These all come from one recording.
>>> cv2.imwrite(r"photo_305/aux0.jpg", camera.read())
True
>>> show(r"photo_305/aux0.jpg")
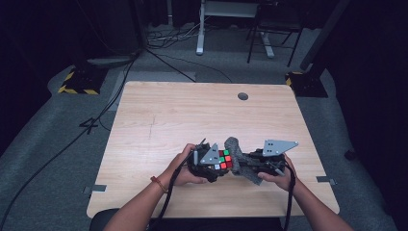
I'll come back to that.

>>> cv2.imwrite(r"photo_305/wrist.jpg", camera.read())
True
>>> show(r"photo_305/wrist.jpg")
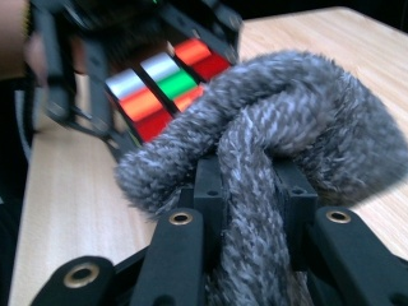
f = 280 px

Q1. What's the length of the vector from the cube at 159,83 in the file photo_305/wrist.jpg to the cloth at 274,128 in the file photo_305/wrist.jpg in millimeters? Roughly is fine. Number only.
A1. 69

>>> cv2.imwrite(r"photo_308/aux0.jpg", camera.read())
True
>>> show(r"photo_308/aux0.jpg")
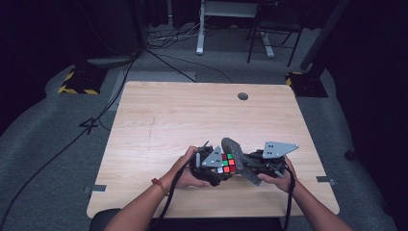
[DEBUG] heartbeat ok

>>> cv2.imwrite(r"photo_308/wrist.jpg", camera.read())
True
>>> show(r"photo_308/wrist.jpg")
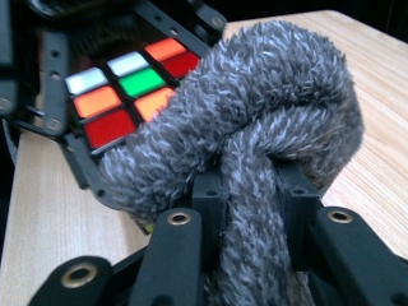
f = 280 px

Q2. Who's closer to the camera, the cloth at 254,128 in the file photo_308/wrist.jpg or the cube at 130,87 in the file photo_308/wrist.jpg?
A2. cloth

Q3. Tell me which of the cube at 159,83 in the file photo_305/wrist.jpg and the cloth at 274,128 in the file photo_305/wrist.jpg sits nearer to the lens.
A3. cloth

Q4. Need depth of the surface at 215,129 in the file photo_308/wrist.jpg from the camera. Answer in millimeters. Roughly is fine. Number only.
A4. 83

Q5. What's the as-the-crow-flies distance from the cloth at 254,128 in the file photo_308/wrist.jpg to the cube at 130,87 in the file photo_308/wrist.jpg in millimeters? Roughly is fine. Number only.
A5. 66

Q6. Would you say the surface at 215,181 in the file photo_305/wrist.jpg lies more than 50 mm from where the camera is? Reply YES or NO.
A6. YES

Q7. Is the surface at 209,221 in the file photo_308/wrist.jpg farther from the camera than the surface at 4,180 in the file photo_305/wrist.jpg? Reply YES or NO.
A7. NO

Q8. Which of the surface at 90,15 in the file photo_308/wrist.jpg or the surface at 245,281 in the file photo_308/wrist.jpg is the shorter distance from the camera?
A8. surface at 245,281 in the file photo_308/wrist.jpg

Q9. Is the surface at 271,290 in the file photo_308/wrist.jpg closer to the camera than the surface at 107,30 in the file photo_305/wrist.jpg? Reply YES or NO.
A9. YES

